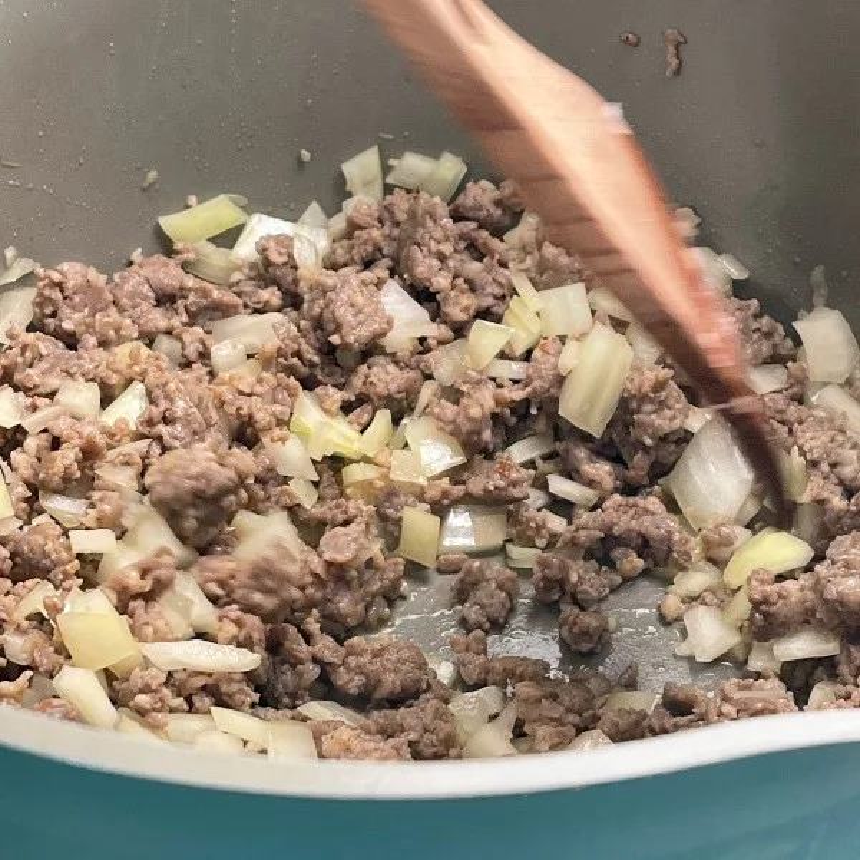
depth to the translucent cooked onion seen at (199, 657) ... 38 cm.
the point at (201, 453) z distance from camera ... 40 cm.
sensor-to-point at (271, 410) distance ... 43 cm.
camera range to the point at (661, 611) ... 42 cm.
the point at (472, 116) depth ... 34 cm.
